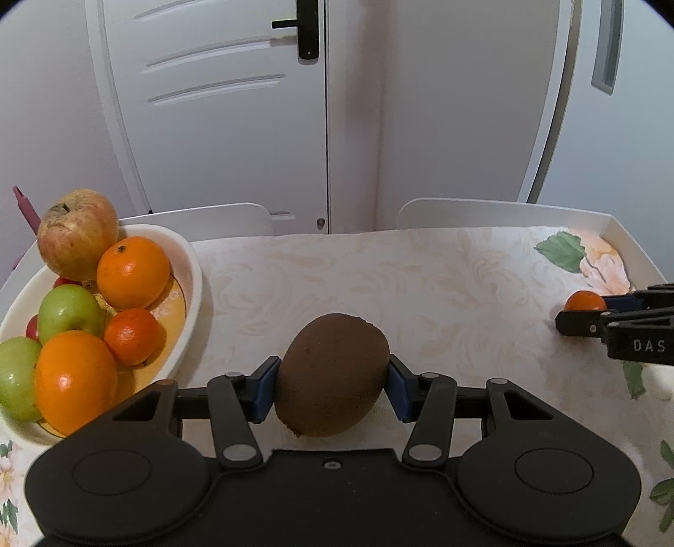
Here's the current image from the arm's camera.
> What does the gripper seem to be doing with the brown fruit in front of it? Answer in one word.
Grasping
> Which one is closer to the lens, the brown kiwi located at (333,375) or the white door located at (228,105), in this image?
the brown kiwi
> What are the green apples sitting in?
The green apples are in a white bowl with other fruit.
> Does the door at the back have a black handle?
Yes, it does.
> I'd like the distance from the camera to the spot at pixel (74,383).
approximately 10.9 centimetres
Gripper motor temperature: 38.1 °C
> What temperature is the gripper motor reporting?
38.1 °C
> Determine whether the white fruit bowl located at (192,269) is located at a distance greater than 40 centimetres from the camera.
no
